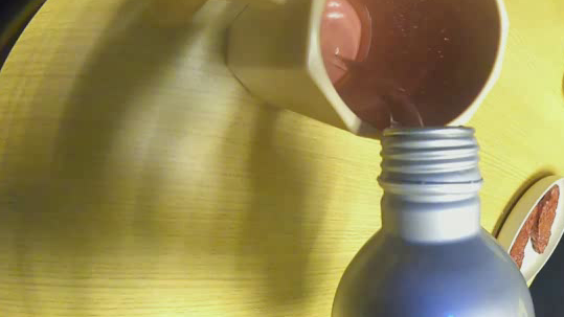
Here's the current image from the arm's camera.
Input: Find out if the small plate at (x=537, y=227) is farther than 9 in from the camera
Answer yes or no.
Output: yes
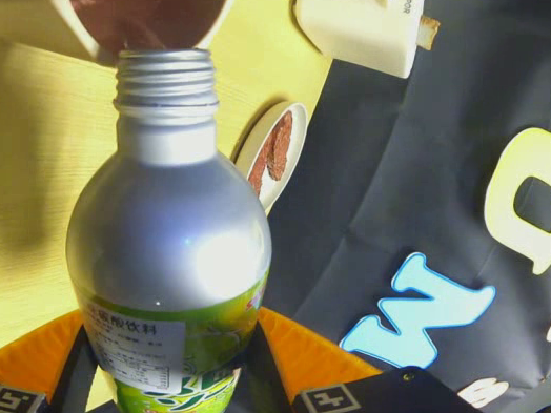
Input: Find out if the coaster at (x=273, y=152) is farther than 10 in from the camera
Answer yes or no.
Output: yes
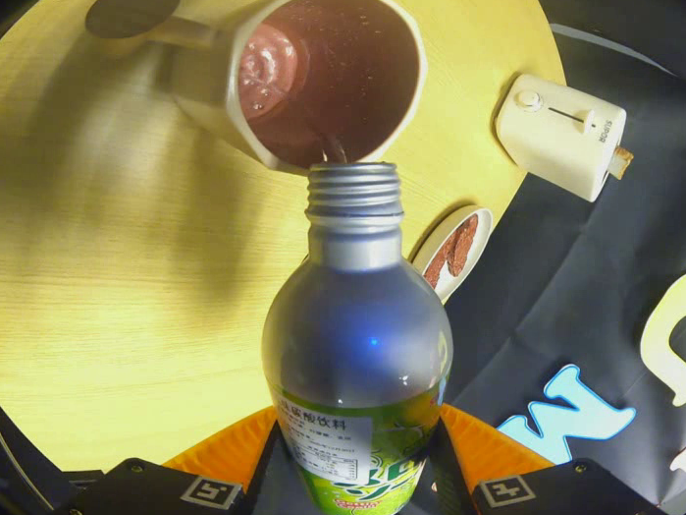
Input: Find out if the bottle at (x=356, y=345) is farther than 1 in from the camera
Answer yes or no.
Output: yes
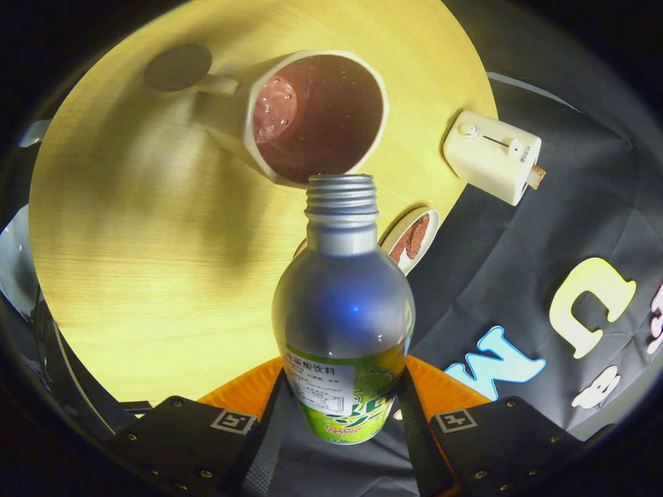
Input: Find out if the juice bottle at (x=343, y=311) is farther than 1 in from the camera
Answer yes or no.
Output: yes
